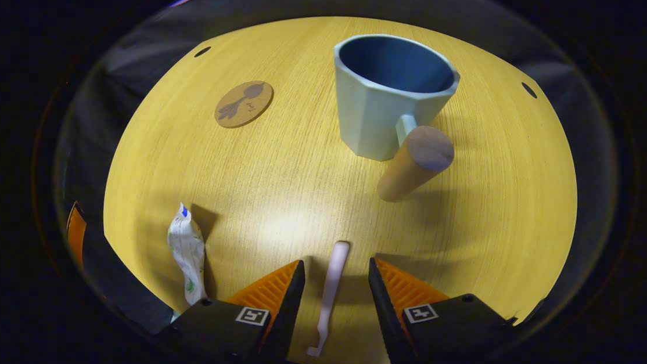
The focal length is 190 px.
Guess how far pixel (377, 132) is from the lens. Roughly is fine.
11 centimeters

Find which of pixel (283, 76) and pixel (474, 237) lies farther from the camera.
Pixel (283, 76)

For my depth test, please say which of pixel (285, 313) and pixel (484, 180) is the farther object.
Pixel (484, 180)

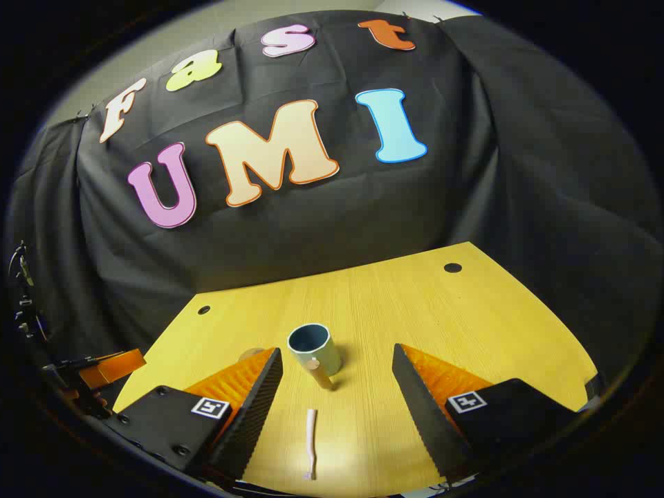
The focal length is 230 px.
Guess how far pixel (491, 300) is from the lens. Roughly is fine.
38 centimeters

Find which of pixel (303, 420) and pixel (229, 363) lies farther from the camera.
Pixel (229, 363)

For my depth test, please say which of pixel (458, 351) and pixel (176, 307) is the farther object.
Pixel (176, 307)

